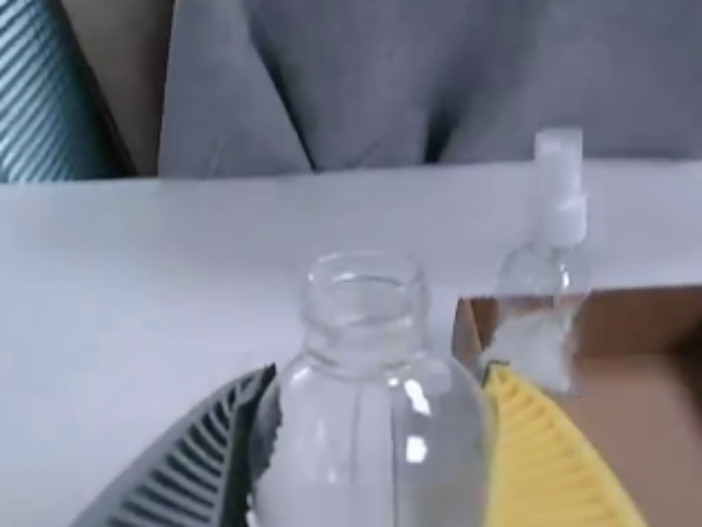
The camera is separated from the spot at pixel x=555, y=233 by 10 inches.
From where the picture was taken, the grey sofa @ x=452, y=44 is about 16 inches away.
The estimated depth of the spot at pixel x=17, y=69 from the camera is 33 inches.
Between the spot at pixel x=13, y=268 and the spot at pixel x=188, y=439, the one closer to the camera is the spot at pixel x=188, y=439.
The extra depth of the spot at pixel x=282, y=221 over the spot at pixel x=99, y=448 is 5 inches.
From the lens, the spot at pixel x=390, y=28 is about 16 inches away.
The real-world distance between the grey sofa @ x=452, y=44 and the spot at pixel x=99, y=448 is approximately 13 inches.
